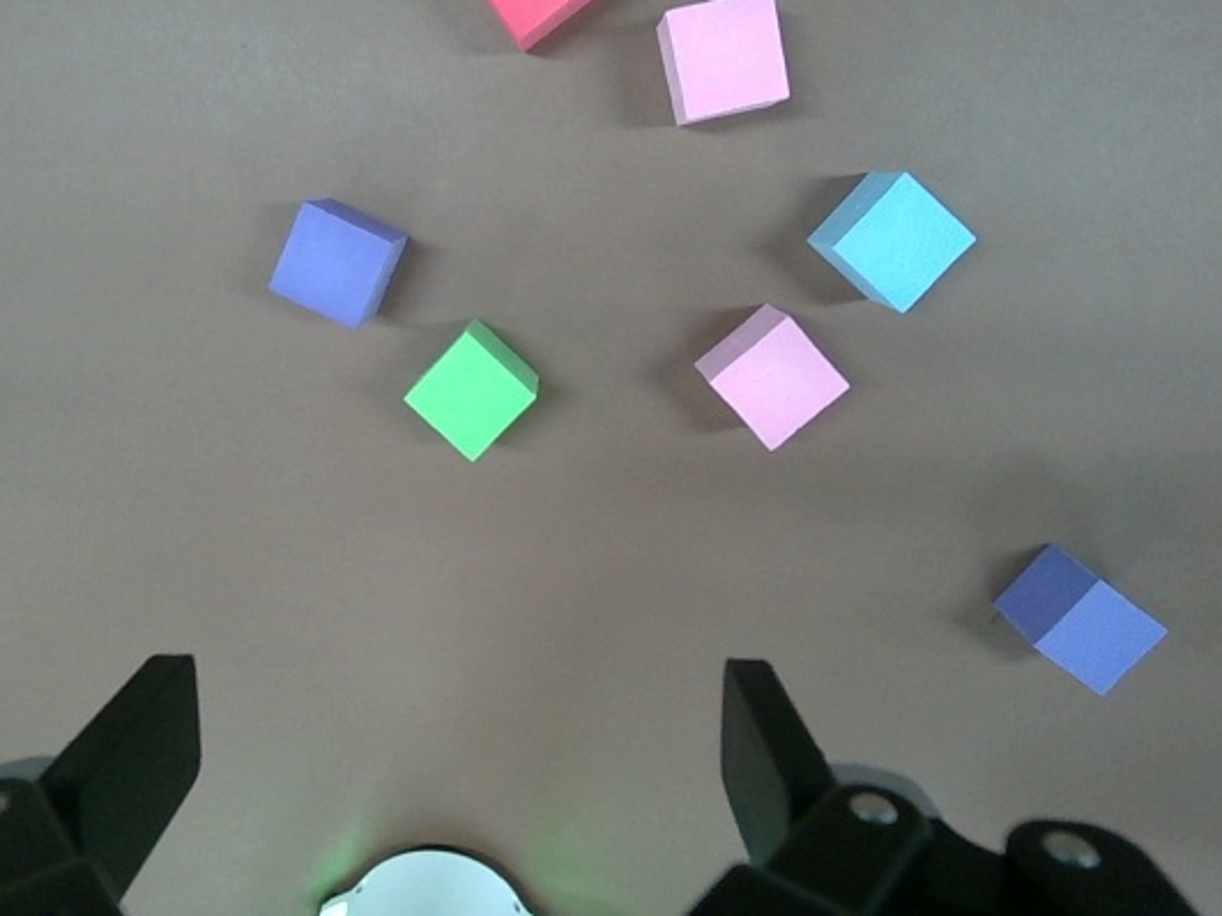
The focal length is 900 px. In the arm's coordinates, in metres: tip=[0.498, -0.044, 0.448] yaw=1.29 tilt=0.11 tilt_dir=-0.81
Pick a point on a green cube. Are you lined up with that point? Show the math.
Green cube: at (470, 397)
Spot straight below the gripper: (537, 344)
Error right in the image ≈ -0.040 m
Error up in the image ≈ -0.023 m
Image right, in the arm's axes = (cos(yaw), sin(yaw)) = (cos(1.29), sin(1.29)) = (0.277, 0.961)
Image up, in the arm's axes = (-sin(yaw), cos(yaw)) = (-0.961, 0.277)
Move = error right * image right + error up * image up = -0.040 * (0.277, 0.961) + (-0.023) * (-0.961, 0.277) = (0.011, -0.045) m
Target = tip + move = (0.498, -0.044) + (0.011, -0.045) = (0.509, -0.089) m
Distance to move = sqrt(0.011^2 + (-0.045)^2) = 0.046 m
Lined up (within 0.02 m)? 0.046 >= 0.02, so no
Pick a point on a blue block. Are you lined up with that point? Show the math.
Blue block: at (341, 254)
Spot straight below the gripper: (537, 344)
Error right in the image ≈ -0.116 m
Error up in the image ≈ 0.066 m
Image right, in the arm's axes = (cos(yaw), sin(yaw)) = (cos(1.29), sin(1.29)) = (0.277, 0.961)
Image up, in the arm's axes = (-sin(yaw), cos(yaw)) = (-0.961, 0.277)
Move = error right * image right + error up * image up = -0.116 * (0.277, 0.961) + 0.066 * (-0.961, 0.277) = (-0.096, -0.093) m
Target = tip + move = (0.498, -0.044) + (-0.096, -0.093) = (0.402, -0.137) m
Distance to move = sqrt((-0.096)^2 + (-0.093)^2) = 0.134 m
Lined up (within 0.02 m)? 0.134 >= 0.02, so no
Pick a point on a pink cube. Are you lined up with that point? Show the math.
Pink cube: at (721, 47)
Spot straight below the gripper: (537, 344)
Error right in the image ≈ 0.110 m
Error up in the image ≈ 0.181 m
Image right, in the arm's axes = (cos(yaw), sin(yaw)) = (cos(1.29), sin(1.29)) = (0.277, 0.961)
Image up, in the arm's axes = (-sin(yaw), cos(yaw)) = (-0.961, 0.277)
Move = error right * image right + error up * image up = 0.110 * (0.277, 0.961) + 0.181 * (-0.961, 0.277) = (-0.143, 0.156) m
Target = tip + move = (0.498, -0.044) + (-0.143, 0.156) = (0.355, 0.112) m
Distance to move = sqrt((-0.143)^2 + 0.156^2) = 0.212 m
Lined up (within 0.02 m)? 0.212 >= 0.02, so no
